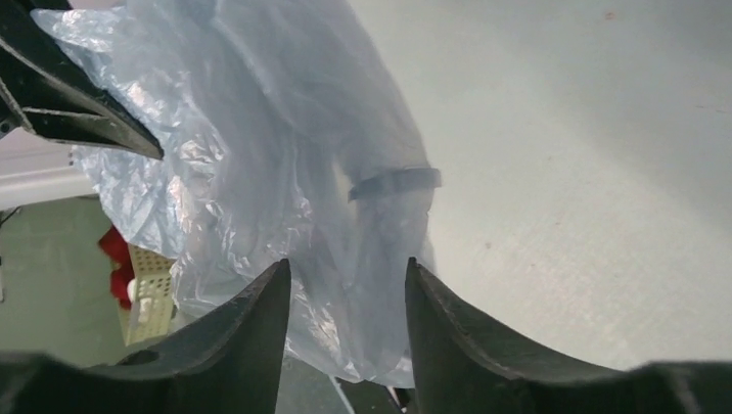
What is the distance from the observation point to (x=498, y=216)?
31.9 cm

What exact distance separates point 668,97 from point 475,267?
0.16 metres

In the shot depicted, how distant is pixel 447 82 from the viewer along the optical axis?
1.152ft

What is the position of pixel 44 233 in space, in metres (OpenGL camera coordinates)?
(-1.952, -0.161, -2.580)

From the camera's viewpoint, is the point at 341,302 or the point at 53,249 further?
the point at 53,249

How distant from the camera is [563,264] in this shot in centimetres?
28.4

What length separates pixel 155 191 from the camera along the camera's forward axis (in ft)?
0.92

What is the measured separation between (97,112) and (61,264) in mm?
2794

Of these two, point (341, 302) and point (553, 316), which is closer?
point (341, 302)

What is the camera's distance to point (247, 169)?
0.17m

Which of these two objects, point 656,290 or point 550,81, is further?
point 550,81

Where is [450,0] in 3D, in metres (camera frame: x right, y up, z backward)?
(0.065, 0.160, -0.347)

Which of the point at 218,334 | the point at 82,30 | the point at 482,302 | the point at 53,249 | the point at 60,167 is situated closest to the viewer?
the point at 218,334

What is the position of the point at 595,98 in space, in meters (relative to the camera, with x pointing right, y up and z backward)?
(0.136, 0.064, -0.267)

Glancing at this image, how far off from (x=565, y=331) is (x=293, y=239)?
20.6 centimetres

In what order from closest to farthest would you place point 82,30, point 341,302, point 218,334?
point 218,334
point 341,302
point 82,30

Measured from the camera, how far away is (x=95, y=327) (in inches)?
91.83

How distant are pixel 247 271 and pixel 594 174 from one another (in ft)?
0.70

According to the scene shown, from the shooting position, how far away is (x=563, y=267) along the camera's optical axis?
284 mm

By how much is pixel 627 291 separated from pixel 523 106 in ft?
0.44

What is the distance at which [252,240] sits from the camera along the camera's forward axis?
0.554 ft

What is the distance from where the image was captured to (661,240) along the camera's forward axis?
242 mm

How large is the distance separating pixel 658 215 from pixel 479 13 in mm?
184
